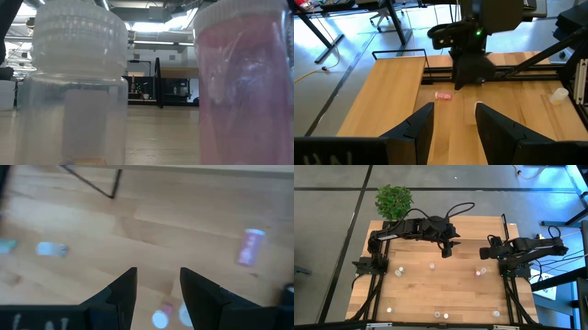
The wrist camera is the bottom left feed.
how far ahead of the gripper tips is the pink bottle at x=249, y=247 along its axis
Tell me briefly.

5.7 inches in the pointing direction.

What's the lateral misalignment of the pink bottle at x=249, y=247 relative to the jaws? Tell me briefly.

6.6 inches right, more or less.

